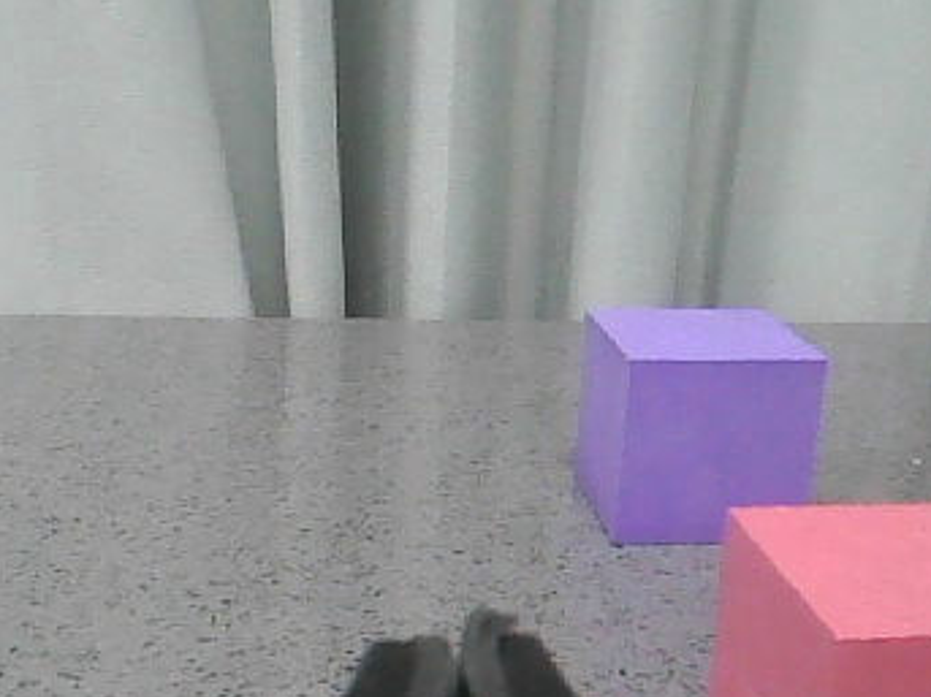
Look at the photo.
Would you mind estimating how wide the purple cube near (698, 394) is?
3.1 inches
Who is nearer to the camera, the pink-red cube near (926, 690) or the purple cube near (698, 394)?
the pink-red cube
